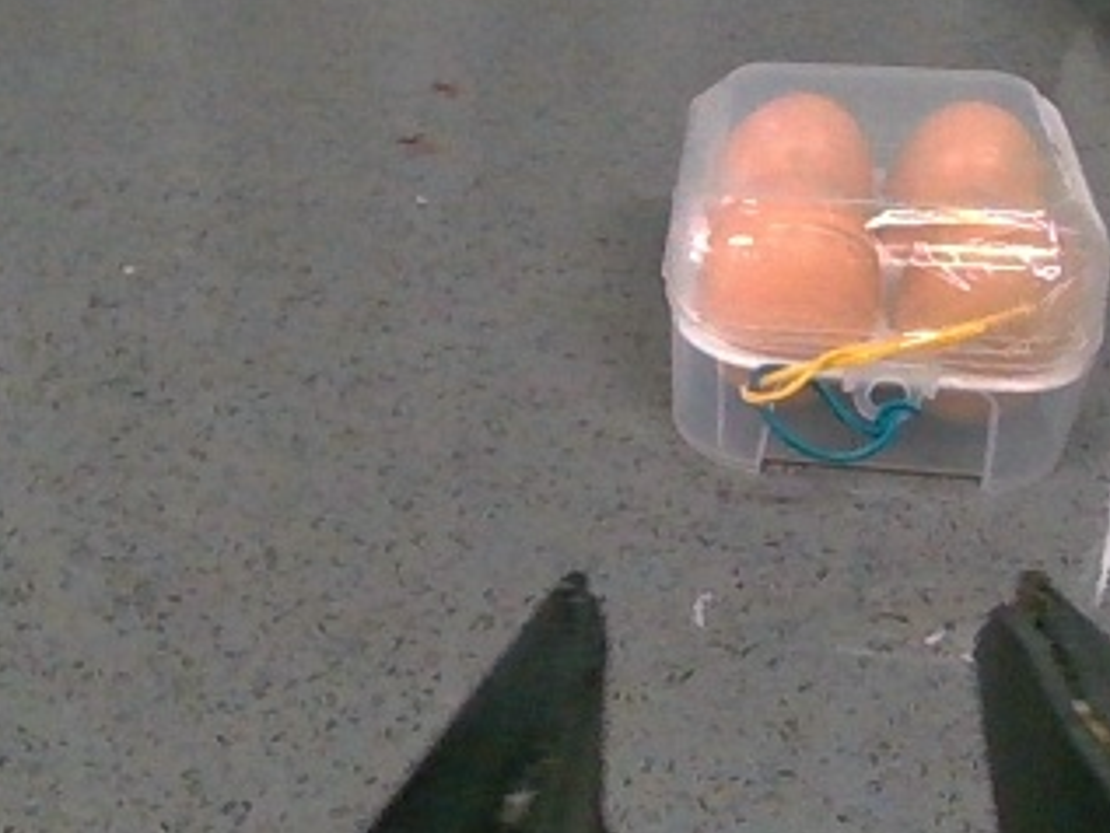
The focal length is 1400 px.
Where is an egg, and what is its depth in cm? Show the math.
Position in the image: (796, 148)
Edge pixels: (726, 145), (866, 145)
Span in pixels = 866 - 726 = 140 px
Actual span ≈ 3.5 cm
Depth = focal length · actual span / span in pixels = 1400 · 3.5 / 140 = 35.0 cm
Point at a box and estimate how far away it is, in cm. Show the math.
Position in the image: (891, 257)
Edge pixels: (667, 253), (1103, 289)
Span in pixels = √((1103 - 667)² + (289 - 253)²) = 437 px
Actual span ≈ 9.9 cm
Depth = focal length · actual span / span in pixels = 1400 · 9.9 / 437 = 31.7 cm
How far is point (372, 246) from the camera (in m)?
0.408
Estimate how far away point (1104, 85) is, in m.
0.537
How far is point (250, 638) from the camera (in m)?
0.276
